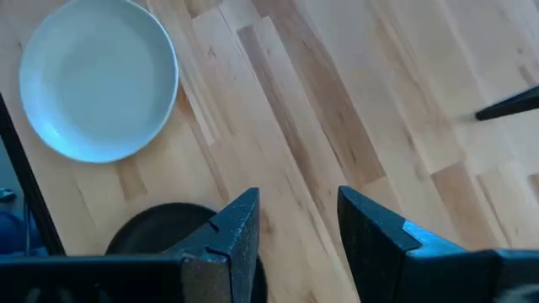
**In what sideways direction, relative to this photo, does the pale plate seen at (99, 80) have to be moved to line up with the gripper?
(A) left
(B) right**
B

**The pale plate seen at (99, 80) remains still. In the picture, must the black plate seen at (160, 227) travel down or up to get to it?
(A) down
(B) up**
B

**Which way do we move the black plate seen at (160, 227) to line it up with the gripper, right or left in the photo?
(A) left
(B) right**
B

